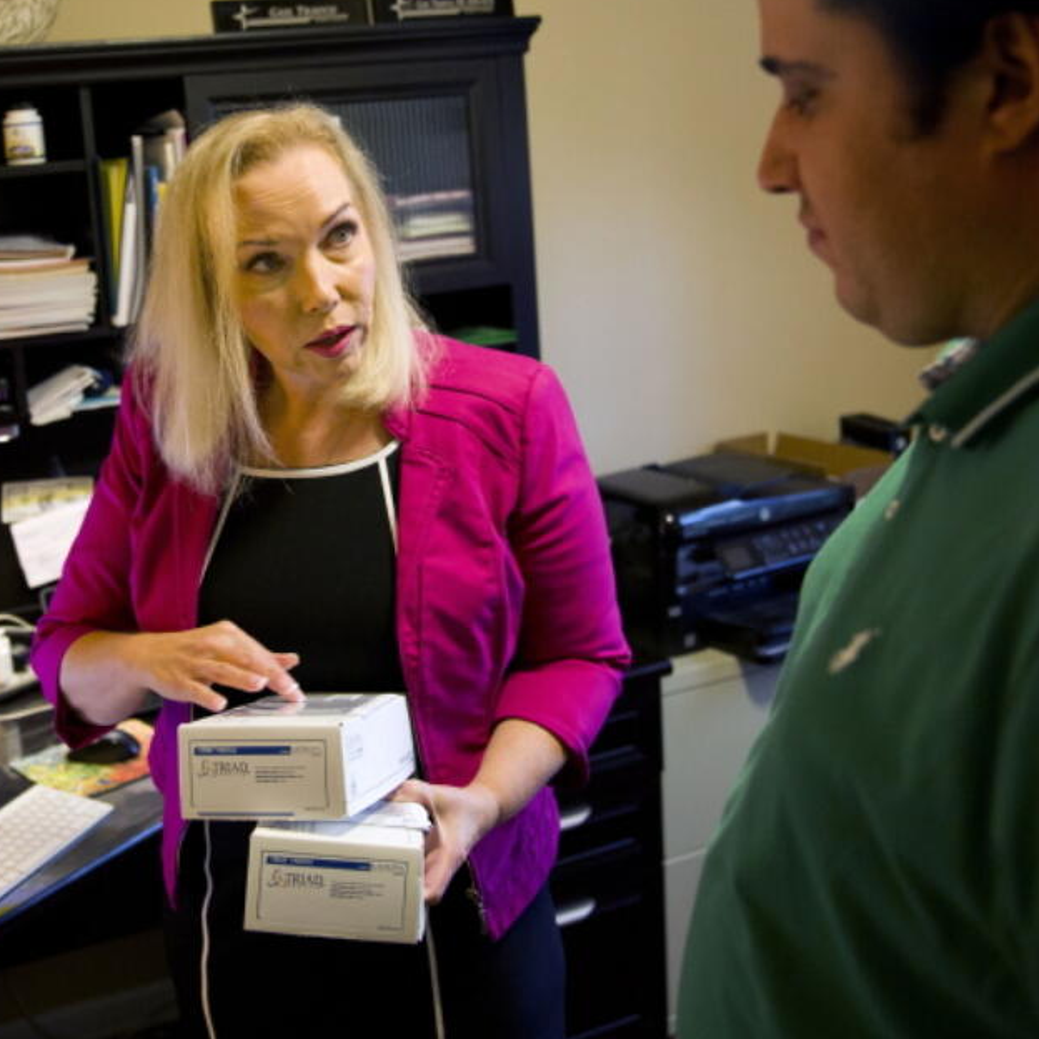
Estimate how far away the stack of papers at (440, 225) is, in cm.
259.8
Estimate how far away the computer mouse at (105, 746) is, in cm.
225.4
